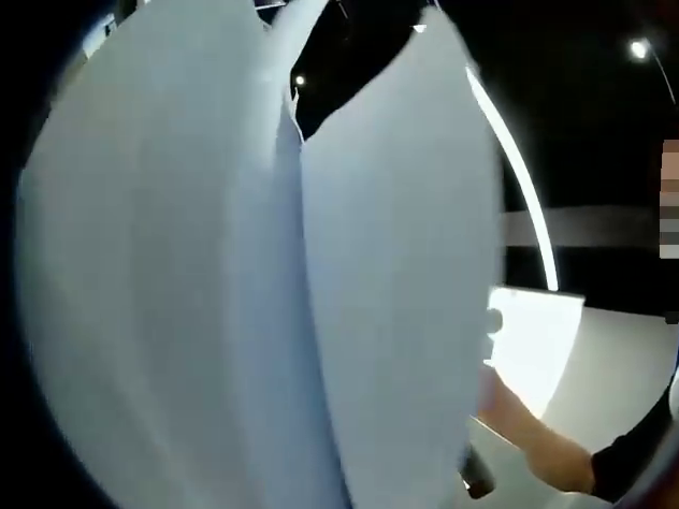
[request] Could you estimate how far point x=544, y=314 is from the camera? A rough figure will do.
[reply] The range from the camera to point x=544, y=314 is 1.9 m.
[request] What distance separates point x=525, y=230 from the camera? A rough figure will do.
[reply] Point x=525, y=230 lies at roughly 1.9 m from the camera.
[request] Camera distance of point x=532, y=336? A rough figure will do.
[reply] The z-distance from the camera to point x=532, y=336 is 1.8 m.
